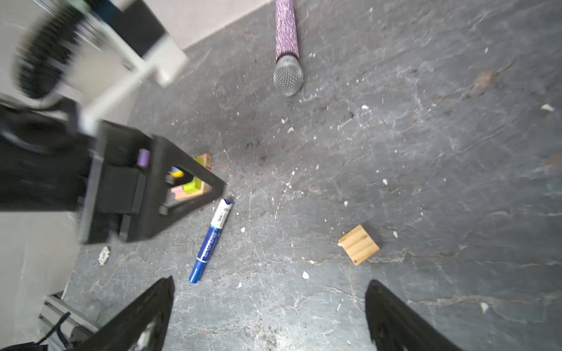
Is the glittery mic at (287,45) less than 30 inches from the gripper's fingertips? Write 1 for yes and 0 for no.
1

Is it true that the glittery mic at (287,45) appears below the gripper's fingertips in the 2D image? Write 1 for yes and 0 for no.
0

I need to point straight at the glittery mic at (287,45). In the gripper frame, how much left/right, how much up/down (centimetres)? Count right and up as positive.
(3.4, 12.3)

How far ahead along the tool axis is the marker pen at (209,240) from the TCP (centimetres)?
17.2

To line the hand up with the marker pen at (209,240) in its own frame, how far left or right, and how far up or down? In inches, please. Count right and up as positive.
(-3.6, -5.3)

